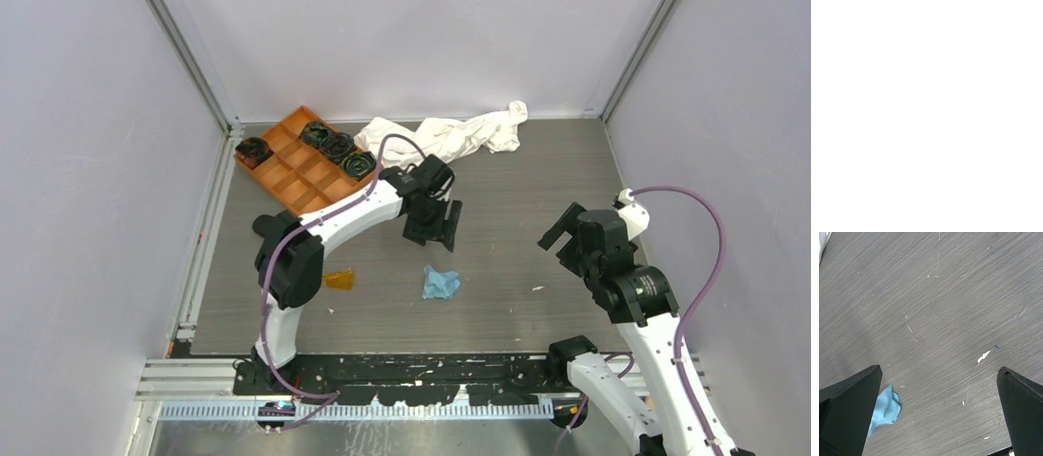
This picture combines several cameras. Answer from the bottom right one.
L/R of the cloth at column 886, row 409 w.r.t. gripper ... left
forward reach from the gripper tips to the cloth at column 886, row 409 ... 7.5 centimeters
